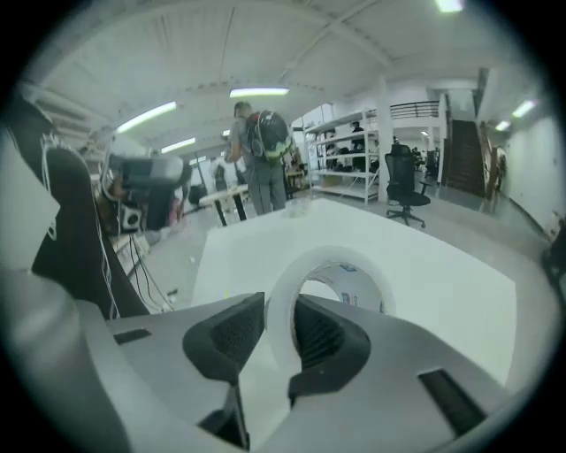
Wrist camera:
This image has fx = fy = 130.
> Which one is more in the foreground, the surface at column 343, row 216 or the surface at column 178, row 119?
the surface at column 343, row 216
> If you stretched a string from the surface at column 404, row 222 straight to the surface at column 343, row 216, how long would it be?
173 cm
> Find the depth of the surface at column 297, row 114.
343 cm
